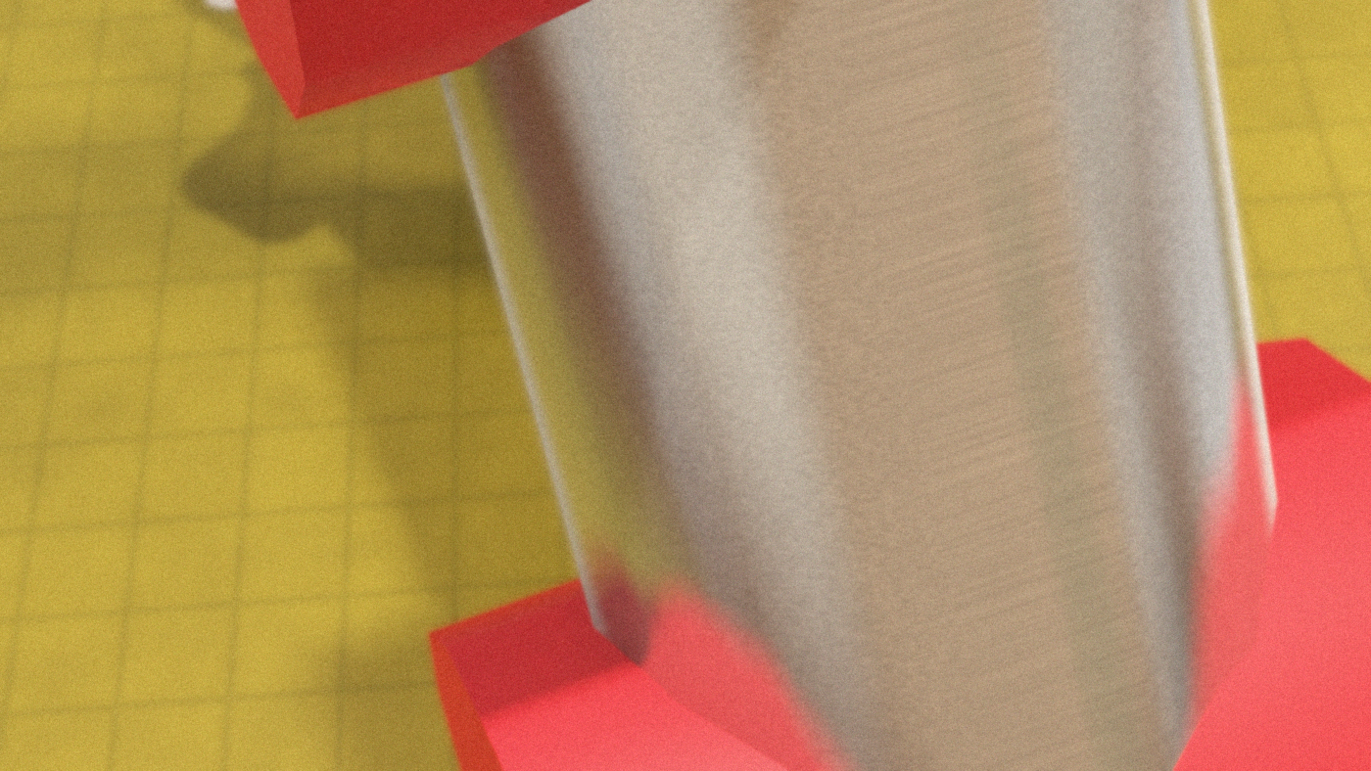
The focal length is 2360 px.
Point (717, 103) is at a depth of two hundred twenty-two millimetres.
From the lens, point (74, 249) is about six hundred ten millimetres away.
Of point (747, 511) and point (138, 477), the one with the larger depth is point (138, 477).
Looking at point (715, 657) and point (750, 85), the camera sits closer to point (750, 85).
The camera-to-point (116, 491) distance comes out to five hundred sixty-one millimetres.
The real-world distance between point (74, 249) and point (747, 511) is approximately four hundred seven millimetres.
